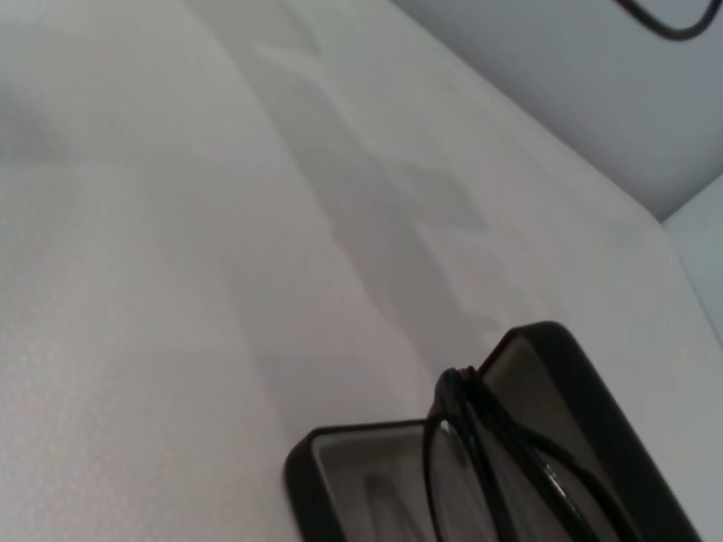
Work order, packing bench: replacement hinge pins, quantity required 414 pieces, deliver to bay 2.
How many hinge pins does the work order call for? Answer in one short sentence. The work order calls for 414 pieces.
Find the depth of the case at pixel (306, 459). 8.0 inches
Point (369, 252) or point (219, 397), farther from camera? point (369, 252)
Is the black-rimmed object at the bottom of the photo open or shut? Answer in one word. Open
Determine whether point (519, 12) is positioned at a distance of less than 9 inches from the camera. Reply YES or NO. NO
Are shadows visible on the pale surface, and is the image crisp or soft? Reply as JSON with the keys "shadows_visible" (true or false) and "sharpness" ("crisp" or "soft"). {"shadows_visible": true, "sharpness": "soft"}
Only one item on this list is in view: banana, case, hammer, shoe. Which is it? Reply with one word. Case
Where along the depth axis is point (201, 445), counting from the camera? 8.0 inches
